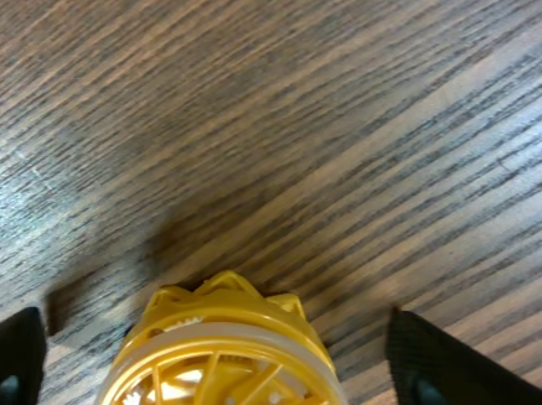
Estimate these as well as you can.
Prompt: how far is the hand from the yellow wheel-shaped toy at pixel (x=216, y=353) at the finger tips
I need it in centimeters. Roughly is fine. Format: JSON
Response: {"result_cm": 2}

